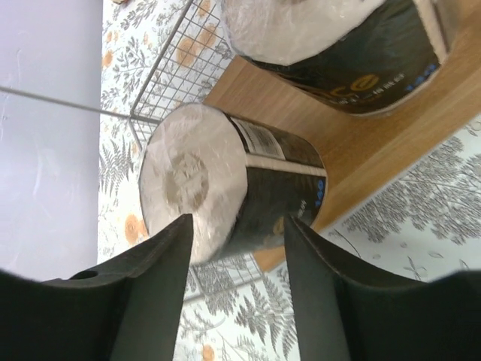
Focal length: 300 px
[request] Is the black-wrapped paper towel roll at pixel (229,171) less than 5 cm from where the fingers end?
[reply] Yes.
